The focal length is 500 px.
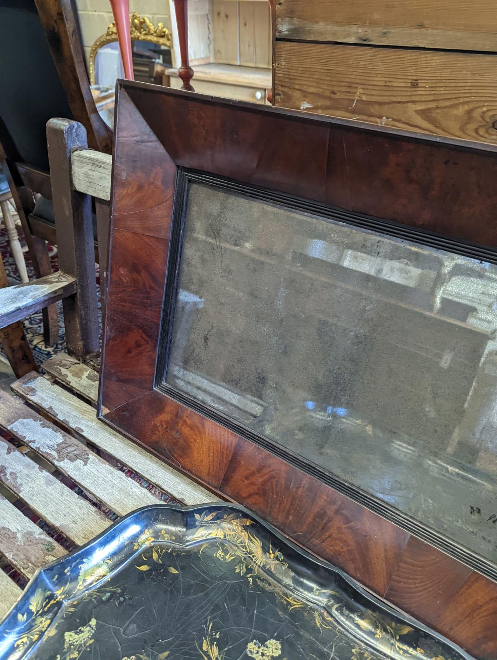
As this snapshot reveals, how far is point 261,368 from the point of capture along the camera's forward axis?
72cm

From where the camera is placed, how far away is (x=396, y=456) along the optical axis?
0.62 metres

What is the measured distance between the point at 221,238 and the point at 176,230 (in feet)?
0.27

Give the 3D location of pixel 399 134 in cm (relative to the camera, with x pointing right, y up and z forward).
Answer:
(16, 20, 52)

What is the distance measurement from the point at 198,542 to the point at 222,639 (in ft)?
0.45

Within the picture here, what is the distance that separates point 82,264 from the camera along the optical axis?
1057 mm

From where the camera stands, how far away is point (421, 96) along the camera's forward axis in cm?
67

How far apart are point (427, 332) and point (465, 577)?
0.28 m

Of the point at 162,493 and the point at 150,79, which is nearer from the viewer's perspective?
the point at 162,493

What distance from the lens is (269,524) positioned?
2.29 feet

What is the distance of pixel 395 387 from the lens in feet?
2.02

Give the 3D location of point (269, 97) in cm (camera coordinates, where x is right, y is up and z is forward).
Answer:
(6, 67, 144)

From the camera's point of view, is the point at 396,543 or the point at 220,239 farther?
the point at 220,239

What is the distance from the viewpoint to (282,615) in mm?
633

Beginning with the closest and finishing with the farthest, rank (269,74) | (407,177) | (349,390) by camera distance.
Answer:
(407,177)
(349,390)
(269,74)

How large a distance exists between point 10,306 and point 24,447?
61 centimetres

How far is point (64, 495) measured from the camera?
836 millimetres

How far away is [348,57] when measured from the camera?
2.32 ft

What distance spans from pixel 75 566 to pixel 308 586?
31cm

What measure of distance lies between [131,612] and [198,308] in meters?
0.42

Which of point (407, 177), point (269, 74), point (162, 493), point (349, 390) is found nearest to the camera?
point (407, 177)

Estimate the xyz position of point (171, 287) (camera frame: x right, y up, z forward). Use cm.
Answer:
(-12, 7, 79)

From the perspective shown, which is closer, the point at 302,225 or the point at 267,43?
the point at 302,225
